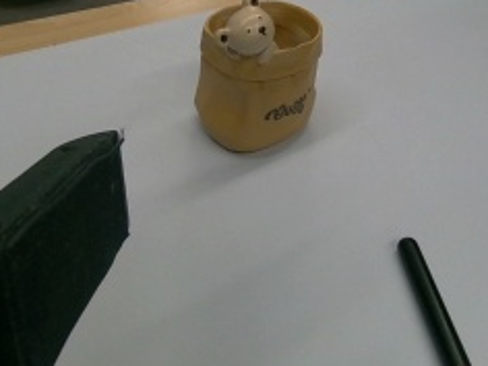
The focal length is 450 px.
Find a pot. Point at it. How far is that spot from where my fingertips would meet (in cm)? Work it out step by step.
Where the fingertips would meet: pixel (317, 153), depth ≈ 11.4 cm
Pot: pixel (259, 77), depth ≈ 27.0 cm
Ahead = object depth - fingertip depth = 27.0 - 11.4 = 15.6 cm
Right of the fingertips ≈ -2.2 cm
Down from the fingertips ≈ -3.5 cm
Total distance = sqrt(ahead^2 + right^2 + down^2) = sqrt(15.6^2 + (-2.2)^2 + (-3.5)^2) = 16.1 cm
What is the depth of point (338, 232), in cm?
26.4
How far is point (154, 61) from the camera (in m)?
0.386
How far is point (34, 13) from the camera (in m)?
1.640
